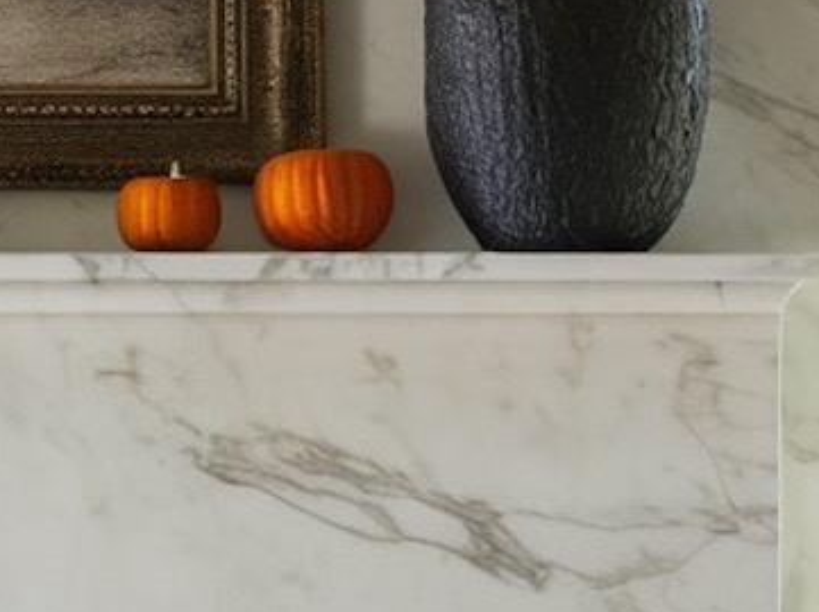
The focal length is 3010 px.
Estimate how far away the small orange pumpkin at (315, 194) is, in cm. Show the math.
Endpoints: (252, 200), (394, 200)
Actual size ~ 15.8 cm
Apparent size = 394 - 252 = 142 px
Depth = focal length * actual size / apparent size = 3010 * 15.8 / 142 = 334.9 cm
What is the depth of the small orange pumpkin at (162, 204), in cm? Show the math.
Endpoints: (115, 209), (222, 209)
Actual size ~ 12.0 cm
Apparent size = 222 - 115 = 107 px
Depth = focal length * actual size / apparent size = 3010 * 12.0 / 107 = 337.6 cm
